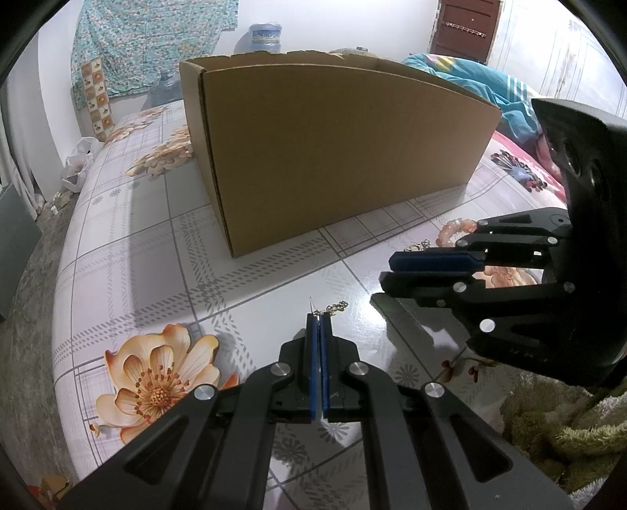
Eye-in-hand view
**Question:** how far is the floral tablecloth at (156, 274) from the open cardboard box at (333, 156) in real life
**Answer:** Roughly 137 mm.

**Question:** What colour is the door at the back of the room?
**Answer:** Dark reddish brown

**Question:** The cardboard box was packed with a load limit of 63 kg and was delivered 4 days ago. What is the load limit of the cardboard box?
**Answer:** The load limit of the cardboard box is 63 kg.

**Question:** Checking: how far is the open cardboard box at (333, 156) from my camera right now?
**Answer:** Approximately 128 mm.

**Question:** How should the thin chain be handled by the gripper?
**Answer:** Grip it gently near one end and lift it slowly so that it doesn't tangle or snap.

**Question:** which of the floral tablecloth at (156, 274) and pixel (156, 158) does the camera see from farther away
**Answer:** It's pixel (156, 158).

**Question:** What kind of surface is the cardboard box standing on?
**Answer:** It is standing on a table covered with a pale, glossy cloth printed with flowers and lines.

